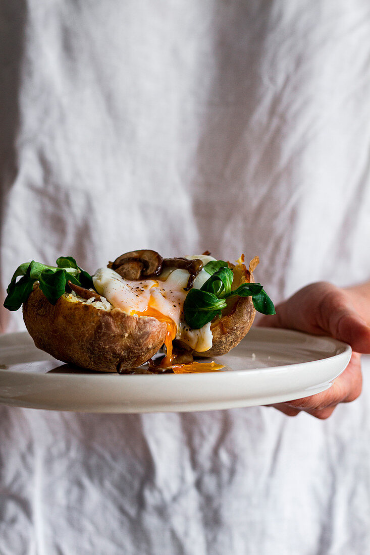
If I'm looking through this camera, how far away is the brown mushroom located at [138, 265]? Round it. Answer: 18 inches
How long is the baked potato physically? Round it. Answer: 6 inches
